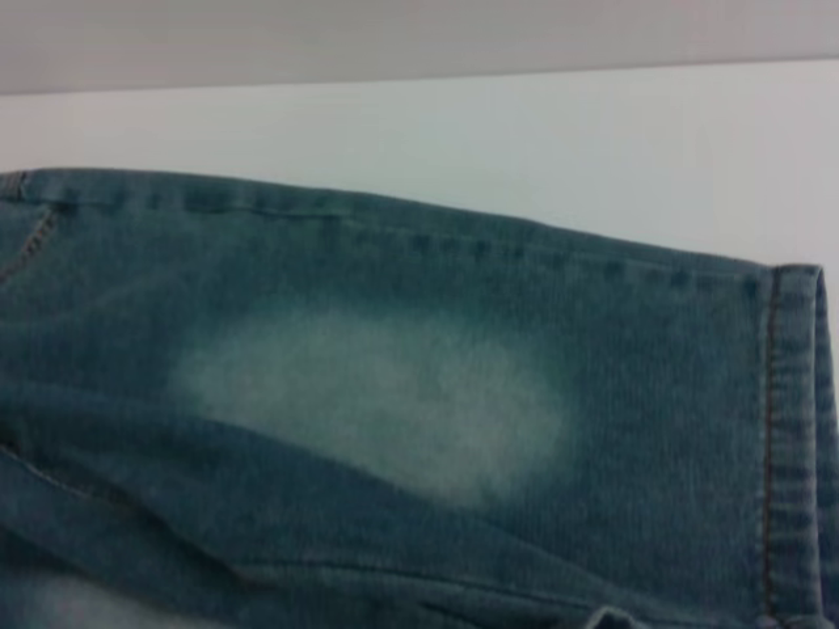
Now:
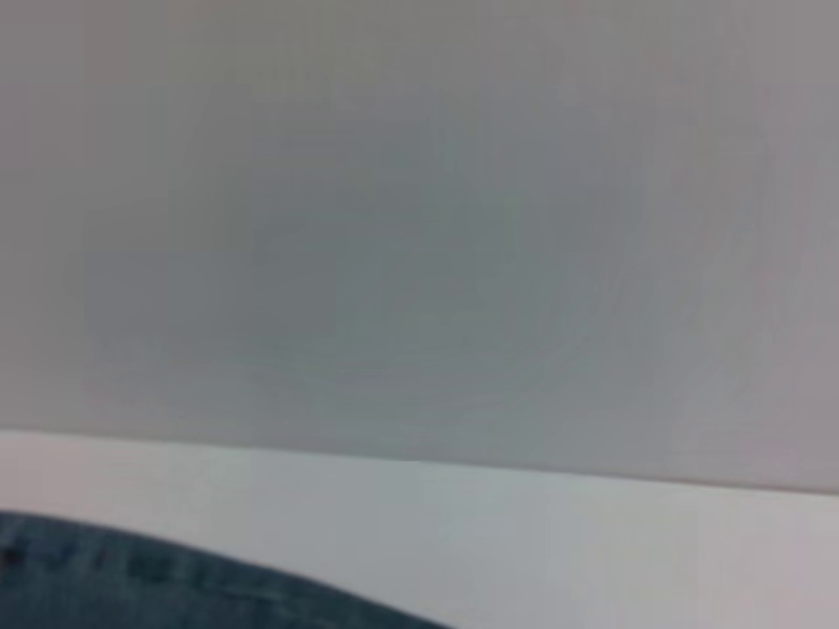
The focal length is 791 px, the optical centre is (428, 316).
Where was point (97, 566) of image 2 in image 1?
[154, 207]
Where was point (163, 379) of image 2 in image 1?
[178, 12]
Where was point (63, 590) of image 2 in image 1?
[124, 231]
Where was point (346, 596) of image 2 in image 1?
[414, 204]
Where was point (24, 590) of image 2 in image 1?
[85, 235]
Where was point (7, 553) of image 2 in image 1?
[59, 206]
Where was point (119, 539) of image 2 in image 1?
[170, 181]
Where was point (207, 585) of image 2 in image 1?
[269, 210]
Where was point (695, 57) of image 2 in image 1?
out of view
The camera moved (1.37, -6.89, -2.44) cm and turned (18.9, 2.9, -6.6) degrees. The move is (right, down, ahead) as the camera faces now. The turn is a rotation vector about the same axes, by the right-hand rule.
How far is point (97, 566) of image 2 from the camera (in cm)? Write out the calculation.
Same point in image 1: (154, 207)
Lens distortion: small
With the camera's turn undone = (154, 207) rotated by (-18.9, -2.9, 6.6) degrees = (107, 436)
Shift in y = 436 - 566 = -130 px
Pixels from centre = 436 - 316 = 120 px
Depth = (focal length * move down - pixels from centre * move ahead) / shift = (791 * (-6.89) - 120 * (-2.44)) / (-130) = (-5449.99 - (-292.8)) / (-130) = -5157.19 / (-130) = 39.7 cm
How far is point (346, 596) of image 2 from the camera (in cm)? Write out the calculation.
Same point in image 1: (414, 204)
Lens distortion: small
With the camera's turn undone = (414, 204) rotated by (-18.9, -2.9, 6.6) degrees = (371, 464)
Shift in y = 464 - 596 = -132 px
Pixels from centre = 464 - 316 = 148 px
Depth = (focal length * move down - pixels from centre * move ahead) / shift = (791 * (-6.89) - 148 * (-2.44)) / (-132) = (-5449.99 - (-361.12)) / (-132) = -5088.87 / (-132) = 38.6 cm
